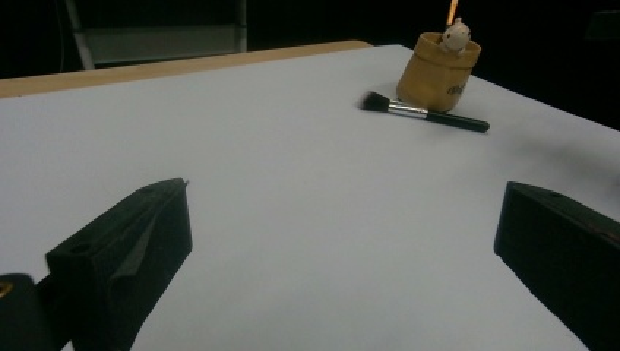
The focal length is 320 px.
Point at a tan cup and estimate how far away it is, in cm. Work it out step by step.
Position in the image: (437, 70)
Edge pixels: (411, 59), (465, 83)
Span in the image = sqrt((465 - 411)**2 + (83 - 59)**2) = 59 px
Real span ~ 7.1 cm
Distance from the camera = focal length * real span / span in the image = 320 * 7.1 / 59 = 38.5 cm
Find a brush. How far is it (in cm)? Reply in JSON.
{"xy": [375, 103], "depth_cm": 37.0}
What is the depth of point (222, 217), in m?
0.217
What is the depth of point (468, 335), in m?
0.174
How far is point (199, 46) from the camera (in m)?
1.674
